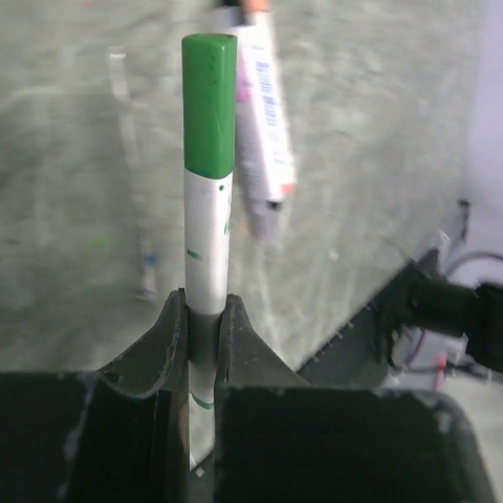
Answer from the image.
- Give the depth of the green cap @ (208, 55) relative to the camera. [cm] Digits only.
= 8.3
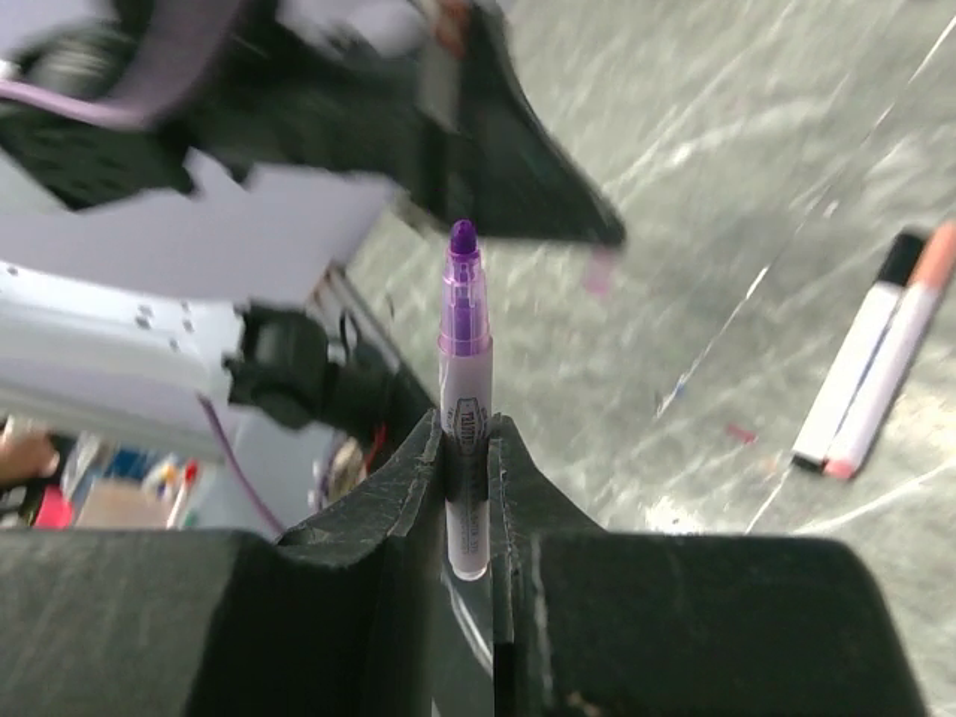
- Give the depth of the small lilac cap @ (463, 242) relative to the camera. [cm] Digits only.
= 10.2
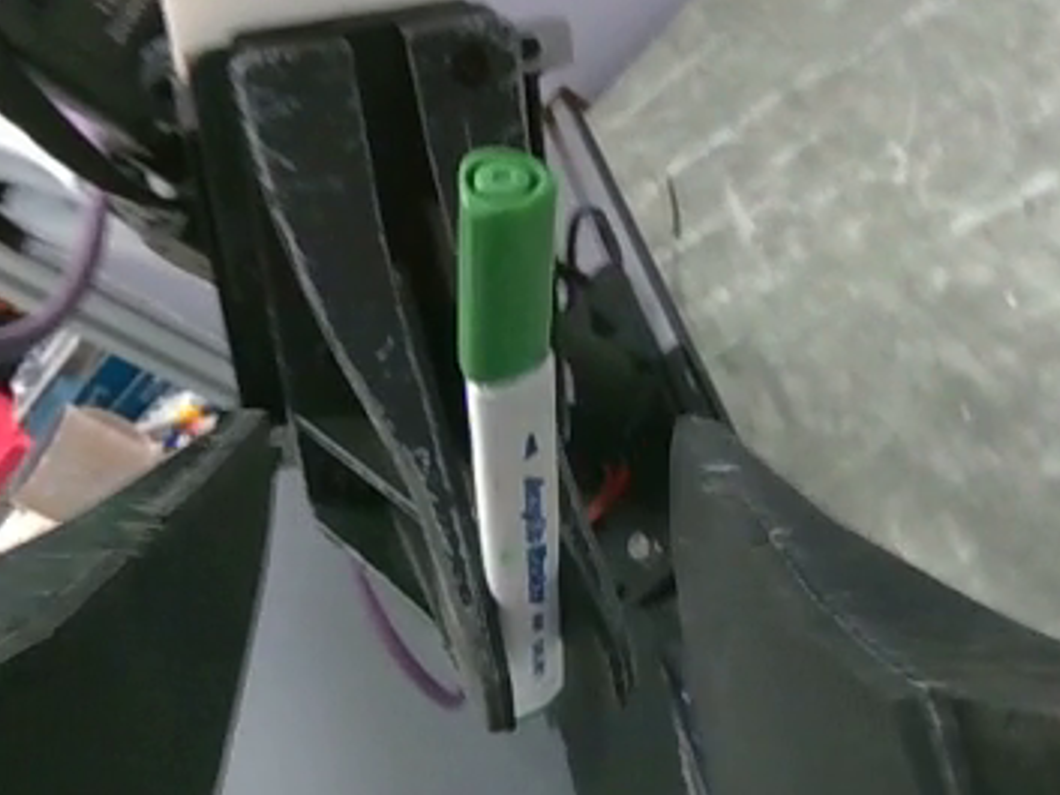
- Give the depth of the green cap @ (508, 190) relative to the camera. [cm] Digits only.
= 14.0
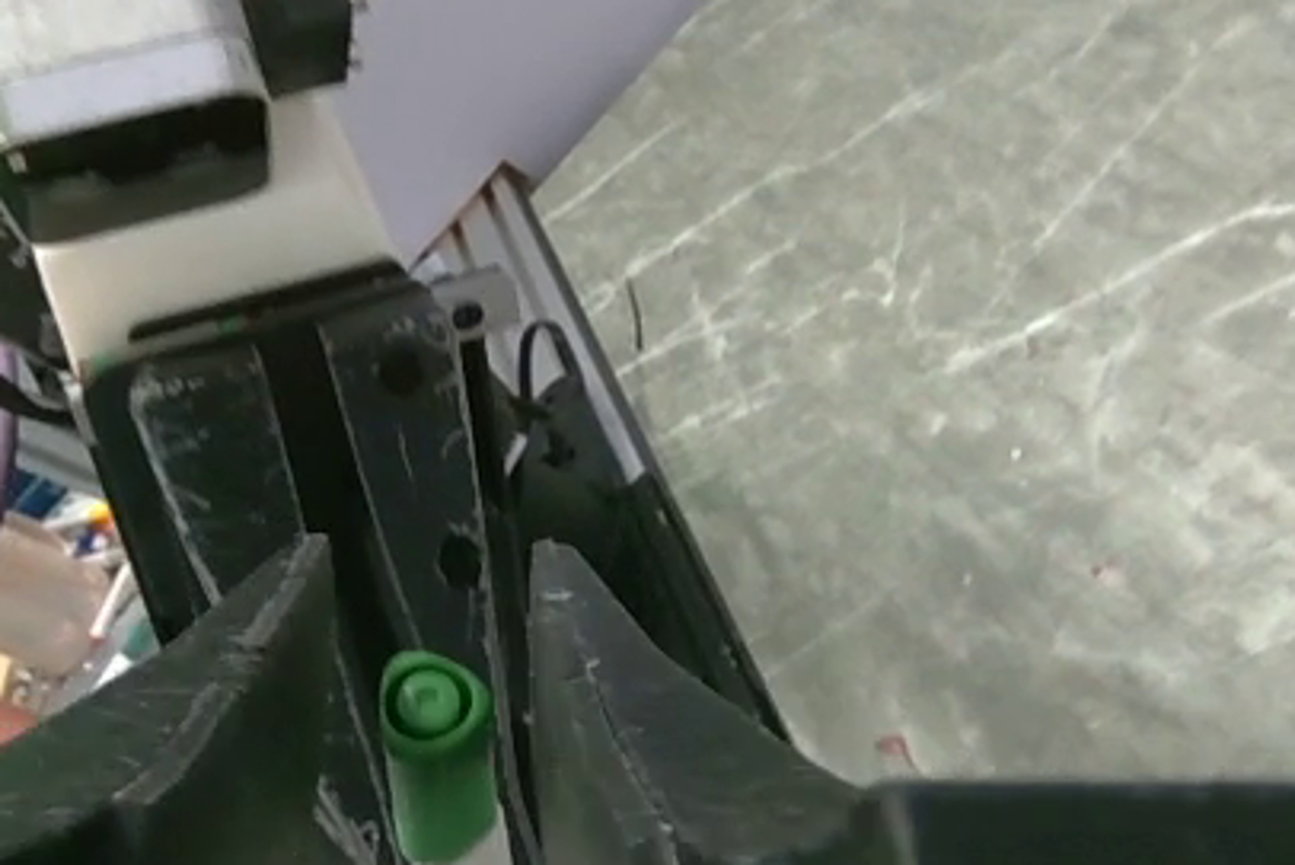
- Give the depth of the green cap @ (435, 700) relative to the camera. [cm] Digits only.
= 13.4
